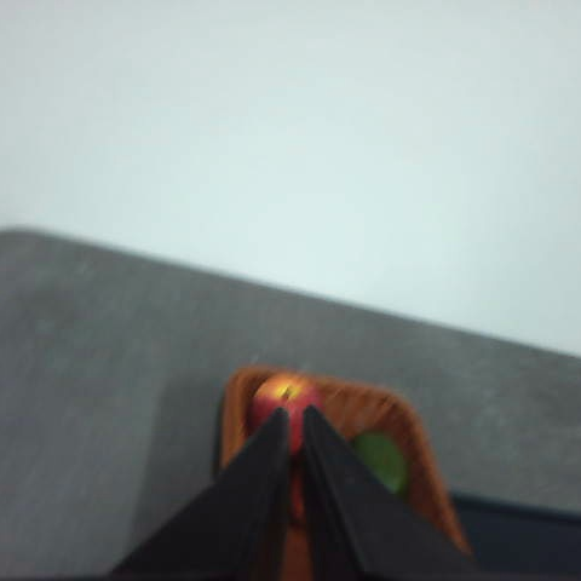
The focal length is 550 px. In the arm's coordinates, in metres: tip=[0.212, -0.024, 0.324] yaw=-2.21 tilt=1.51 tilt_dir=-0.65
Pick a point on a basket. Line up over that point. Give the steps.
Basket: at (408, 418)
Where the gripper would land: below the image
Error right in the image ≈ 0.173 m
Error up in the image ≈ 0.345 m
Image right, in the arm's axes = (cos(yaw), sin(yaw)) = (cos(-2.21), sin(-2.21)) = (-0.597, -0.803)
Image up, in the arm's axes = (-sin(yaw), cos(yaw)) = (0.803, -0.597)
Move = error right × image right + error up × image up = 0.173 × (-0.597, -0.803) + 0.345 × (0.803, -0.597) = (0.174, -0.345) m
Goal = tip + move = (0.212, -0.024) + (0.174, -0.345) = (0.386, -0.369) m
Distance to move = √(0.174² + (-0.345)²) = 0.386 m
Lined up already (within 0.02 m)? 0.386 ≥ 0.02, so no
